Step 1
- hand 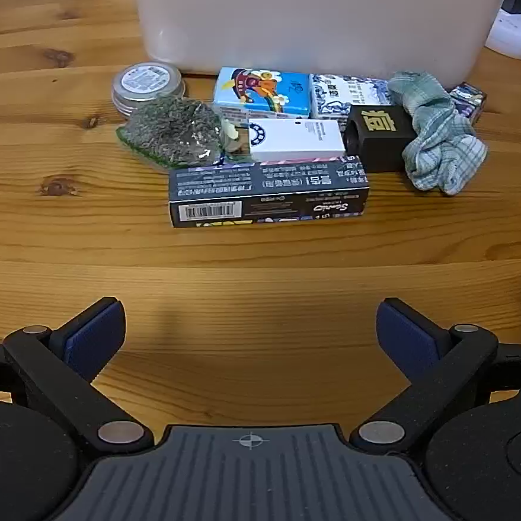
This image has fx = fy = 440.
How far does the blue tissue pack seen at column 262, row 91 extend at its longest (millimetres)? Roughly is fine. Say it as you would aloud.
Sixty-four millimetres.

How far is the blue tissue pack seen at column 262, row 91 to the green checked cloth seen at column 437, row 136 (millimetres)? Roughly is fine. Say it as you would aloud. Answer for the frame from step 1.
One hundred nineteen millimetres.

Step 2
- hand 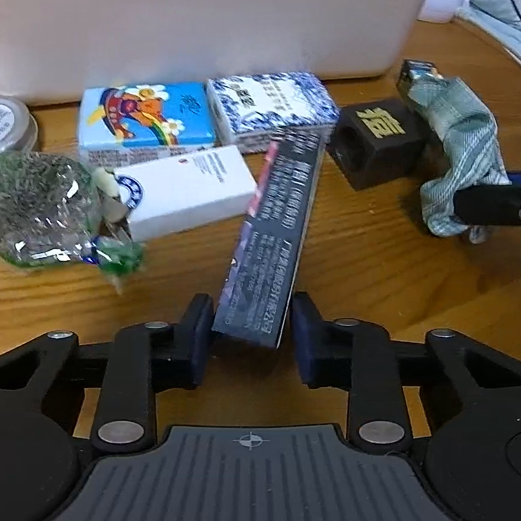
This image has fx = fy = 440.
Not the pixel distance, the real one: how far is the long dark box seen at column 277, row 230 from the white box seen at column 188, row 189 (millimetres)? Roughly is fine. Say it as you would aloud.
Forty-six millimetres.

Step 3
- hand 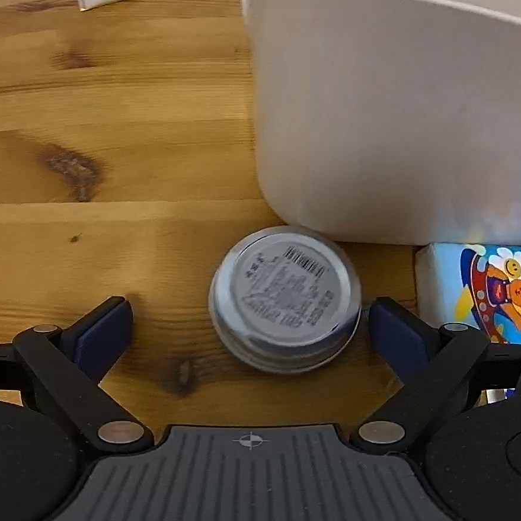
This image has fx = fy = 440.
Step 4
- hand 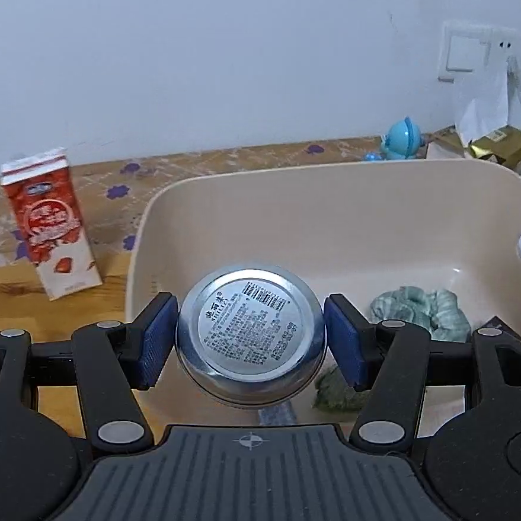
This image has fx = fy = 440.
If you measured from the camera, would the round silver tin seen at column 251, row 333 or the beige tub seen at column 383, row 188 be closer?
The round silver tin.

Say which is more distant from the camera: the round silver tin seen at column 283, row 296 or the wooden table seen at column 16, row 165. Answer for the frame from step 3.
The wooden table.

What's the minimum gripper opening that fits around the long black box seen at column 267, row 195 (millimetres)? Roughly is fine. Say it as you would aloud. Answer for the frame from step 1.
Thirty-two millimetres.

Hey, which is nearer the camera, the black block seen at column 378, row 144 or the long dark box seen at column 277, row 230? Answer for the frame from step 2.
The long dark box.

